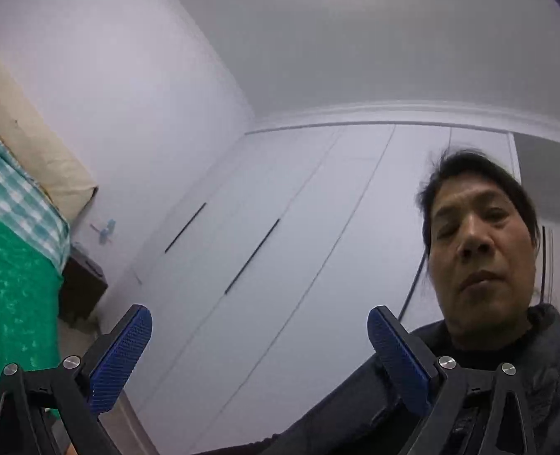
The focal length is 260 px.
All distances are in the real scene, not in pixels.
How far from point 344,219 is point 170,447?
54.38 inches

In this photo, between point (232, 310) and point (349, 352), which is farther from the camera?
point (232, 310)

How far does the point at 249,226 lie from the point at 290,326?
70.9cm

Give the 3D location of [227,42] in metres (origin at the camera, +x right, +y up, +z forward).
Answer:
(-0.449, 1.753, 1.923)

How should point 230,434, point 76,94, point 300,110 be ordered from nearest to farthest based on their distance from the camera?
1. point 230,434
2. point 76,94
3. point 300,110

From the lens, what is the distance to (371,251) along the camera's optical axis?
3.444 feet

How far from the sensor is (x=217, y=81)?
2.145 metres

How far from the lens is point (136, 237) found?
187.3 centimetres

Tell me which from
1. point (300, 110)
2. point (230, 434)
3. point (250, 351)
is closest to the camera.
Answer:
point (230, 434)

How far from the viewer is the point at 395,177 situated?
4.117 feet

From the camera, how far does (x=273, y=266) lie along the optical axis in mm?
1241

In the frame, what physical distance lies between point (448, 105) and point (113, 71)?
251.8 centimetres

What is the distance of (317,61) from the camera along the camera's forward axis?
1743mm

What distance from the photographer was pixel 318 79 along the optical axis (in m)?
1.884

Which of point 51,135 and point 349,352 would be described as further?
point 51,135

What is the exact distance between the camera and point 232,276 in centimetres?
131.1

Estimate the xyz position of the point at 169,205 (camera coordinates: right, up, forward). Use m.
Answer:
(-0.950, 0.200, 2.059)

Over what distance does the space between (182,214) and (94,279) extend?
894 mm

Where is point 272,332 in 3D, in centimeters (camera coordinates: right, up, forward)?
(-2.6, -43.3, 100.0)

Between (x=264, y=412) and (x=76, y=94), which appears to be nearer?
(x=264, y=412)

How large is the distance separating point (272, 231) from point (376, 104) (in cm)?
133.8

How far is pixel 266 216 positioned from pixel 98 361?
1.449 meters

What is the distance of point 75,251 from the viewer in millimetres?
1426
